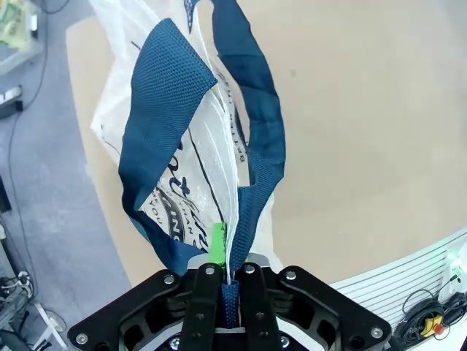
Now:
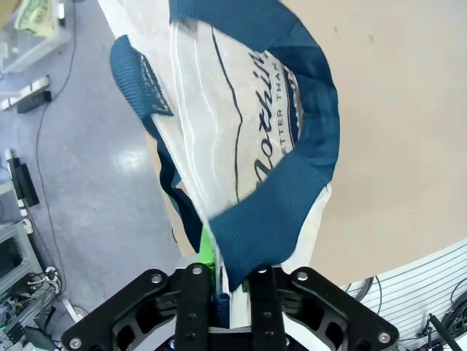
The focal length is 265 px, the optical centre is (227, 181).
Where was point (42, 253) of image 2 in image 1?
[15, 258]
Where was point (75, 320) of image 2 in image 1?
[48, 324]
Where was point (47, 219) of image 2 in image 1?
[19, 226]
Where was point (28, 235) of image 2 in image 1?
[1, 241]
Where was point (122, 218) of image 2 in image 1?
[88, 226]
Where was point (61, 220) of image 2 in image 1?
[32, 227]
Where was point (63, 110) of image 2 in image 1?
[33, 120]
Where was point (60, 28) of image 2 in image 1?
[32, 39]
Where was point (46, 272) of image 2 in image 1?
[18, 277]
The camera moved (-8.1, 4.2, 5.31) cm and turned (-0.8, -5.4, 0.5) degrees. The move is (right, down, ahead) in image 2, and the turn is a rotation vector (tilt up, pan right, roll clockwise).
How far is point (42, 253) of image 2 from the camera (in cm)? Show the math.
Same point in image 1: (15, 258)
Lens distortion: too large to triangulate
Estimated depth ≈ 156.6 cm
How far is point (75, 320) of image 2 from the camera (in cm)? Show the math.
Same point in image 1: (48, 324)
Lens distortion: too large to triangulate
Estimated depth ≈ 168.6 cm
